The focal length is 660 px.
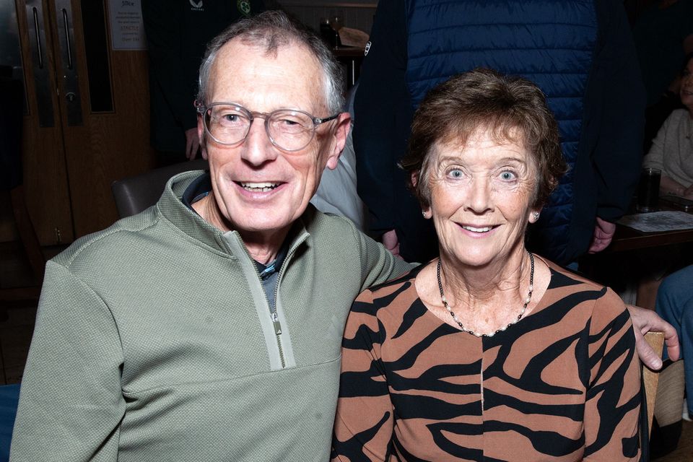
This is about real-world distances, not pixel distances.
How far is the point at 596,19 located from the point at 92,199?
4198mm

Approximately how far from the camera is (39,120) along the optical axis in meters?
4.82

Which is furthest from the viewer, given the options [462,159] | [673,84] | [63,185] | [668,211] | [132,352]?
[63,185]

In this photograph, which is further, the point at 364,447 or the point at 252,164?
the point at 364,447

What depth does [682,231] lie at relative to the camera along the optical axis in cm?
265

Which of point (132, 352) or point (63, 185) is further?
point (63, 185)

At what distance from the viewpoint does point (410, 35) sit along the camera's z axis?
1.95 metres

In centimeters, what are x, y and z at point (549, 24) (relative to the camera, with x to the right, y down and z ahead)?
(57, -58, 188)

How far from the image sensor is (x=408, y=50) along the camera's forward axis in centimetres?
197

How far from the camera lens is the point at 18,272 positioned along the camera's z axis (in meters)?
4.50

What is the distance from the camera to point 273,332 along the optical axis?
48.2 inches

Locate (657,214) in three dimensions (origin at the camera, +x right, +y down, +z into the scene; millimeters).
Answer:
(1348, -74, 2883)

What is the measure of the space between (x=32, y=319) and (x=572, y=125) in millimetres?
3223

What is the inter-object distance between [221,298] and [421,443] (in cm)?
56

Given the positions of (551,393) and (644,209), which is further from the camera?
(644,209)

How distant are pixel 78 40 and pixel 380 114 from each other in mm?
3430

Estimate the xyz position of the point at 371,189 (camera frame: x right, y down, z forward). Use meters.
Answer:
(0.08, -0.14, 2.23)

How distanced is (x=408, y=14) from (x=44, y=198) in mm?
3956

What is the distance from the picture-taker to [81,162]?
16.5 ft

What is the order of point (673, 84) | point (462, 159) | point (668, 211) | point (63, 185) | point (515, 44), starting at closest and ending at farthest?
point (462, 159) → point (515, 44) → point (668, 211) → point (673, 84) → point (63, 185)

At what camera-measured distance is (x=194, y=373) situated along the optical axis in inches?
45.6

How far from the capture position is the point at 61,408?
1068 mm

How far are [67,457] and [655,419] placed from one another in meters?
1.71
